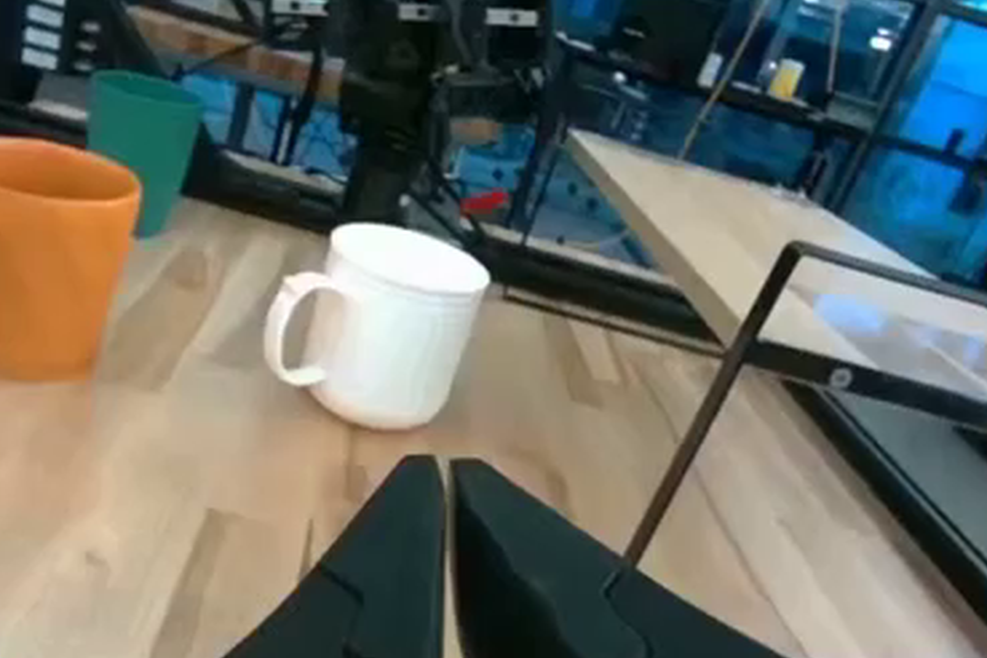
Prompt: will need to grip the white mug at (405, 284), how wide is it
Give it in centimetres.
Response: 10.0

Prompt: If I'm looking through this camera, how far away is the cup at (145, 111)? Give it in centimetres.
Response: 57.5

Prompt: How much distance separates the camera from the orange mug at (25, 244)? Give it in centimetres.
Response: 37.7

